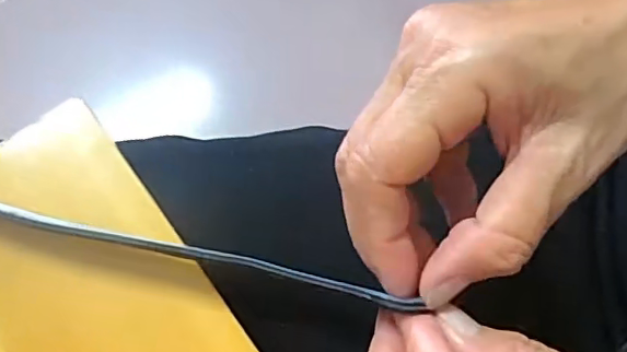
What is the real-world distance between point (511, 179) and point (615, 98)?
1.40 inches

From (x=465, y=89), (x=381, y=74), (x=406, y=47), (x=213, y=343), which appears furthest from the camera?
(x=381, y=74)

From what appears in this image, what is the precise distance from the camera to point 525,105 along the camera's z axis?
174mm

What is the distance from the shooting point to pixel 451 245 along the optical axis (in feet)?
0.613

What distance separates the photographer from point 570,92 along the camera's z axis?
17.3 cm

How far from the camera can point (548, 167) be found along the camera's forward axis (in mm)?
179

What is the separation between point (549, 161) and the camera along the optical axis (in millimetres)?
179

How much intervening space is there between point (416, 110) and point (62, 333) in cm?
15.5

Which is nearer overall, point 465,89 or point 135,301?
point 465,89

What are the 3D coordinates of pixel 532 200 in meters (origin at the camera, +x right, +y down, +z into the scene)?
(0.063, 0.007, 0.180)

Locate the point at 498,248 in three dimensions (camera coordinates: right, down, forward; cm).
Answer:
(5.4, 2.1, 17.9)

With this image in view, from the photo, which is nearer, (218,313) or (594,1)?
(594,1)

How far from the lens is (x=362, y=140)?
0.188 metres

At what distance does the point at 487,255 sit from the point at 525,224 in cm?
1.4

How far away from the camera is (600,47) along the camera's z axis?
0.567 feet

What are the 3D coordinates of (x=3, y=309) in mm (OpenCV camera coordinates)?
(-118, 51, 227)

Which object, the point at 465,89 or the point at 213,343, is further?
the point at 213,343

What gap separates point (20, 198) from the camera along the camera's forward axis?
0.233 metres

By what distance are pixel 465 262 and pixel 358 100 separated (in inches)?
38.50

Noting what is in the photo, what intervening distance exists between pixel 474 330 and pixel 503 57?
8.4 cm

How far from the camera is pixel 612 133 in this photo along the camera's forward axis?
0.178 m

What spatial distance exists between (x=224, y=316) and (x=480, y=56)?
12.9cm

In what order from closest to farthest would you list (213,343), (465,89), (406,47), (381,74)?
(465,89) → (406,47) → (213,343) → (381,74)
